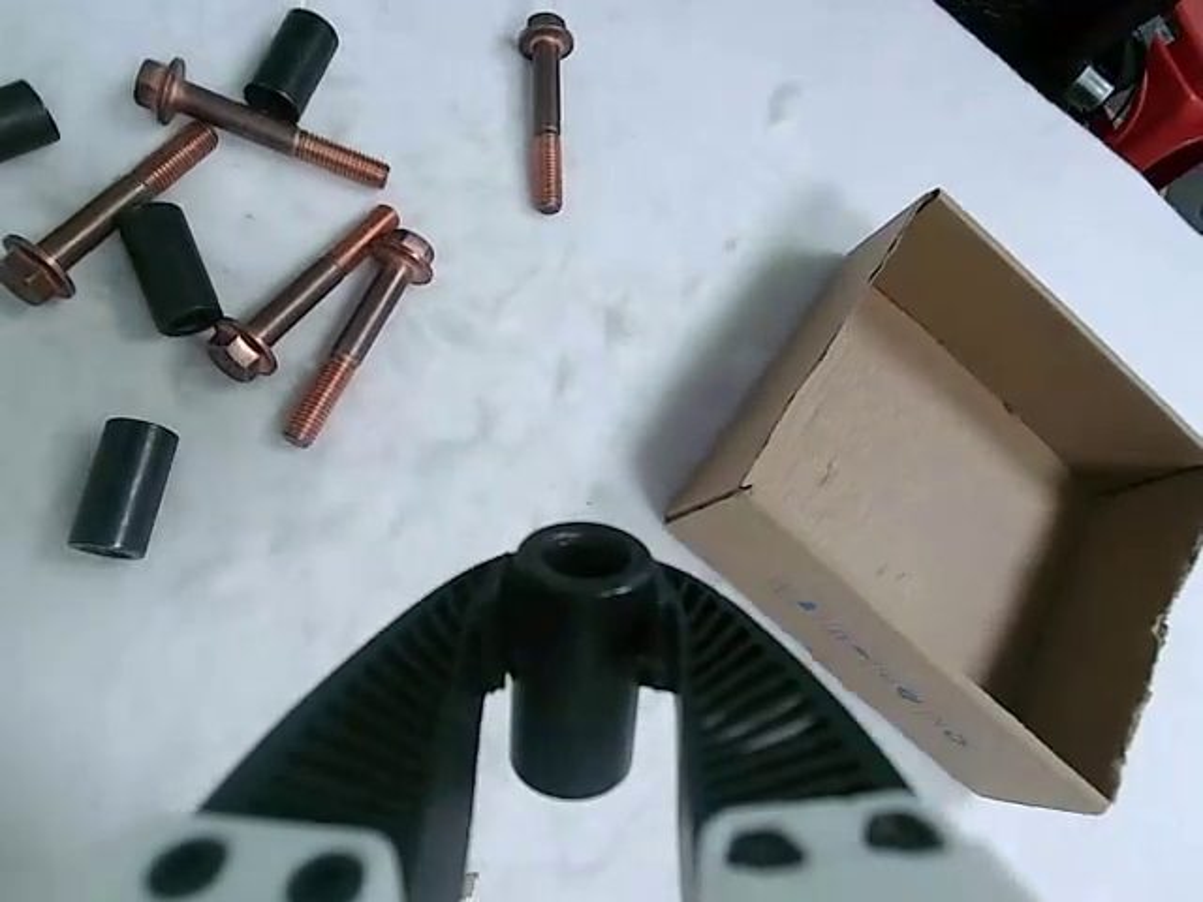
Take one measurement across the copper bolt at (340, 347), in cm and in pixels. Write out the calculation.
True span ≈ 7.0 cm
Edge pixels: (285, 425), (420, 237)
Span in the image = √((420 − 285)² + (425 − 237)²) = 231 px
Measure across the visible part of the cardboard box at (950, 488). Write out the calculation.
True span ≈ 15.9 cm
Edge pixels: (788, 344), (1152, 667)
Span in the image = √((1152 − 788)² + (667 − 344)²) = 487 px
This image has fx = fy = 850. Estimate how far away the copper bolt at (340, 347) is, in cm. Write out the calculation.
Depth = focal length × true span / span in the image = 850 × 7.0 / 231 = 25.8 cm
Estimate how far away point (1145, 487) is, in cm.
33.1
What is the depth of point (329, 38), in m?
0.274
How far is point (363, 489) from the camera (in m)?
0.248
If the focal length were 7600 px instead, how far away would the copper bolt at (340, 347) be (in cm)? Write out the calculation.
Depth = focal length × true span / span in the image = 7600 × 7.0 / 231 = 230.3 cm
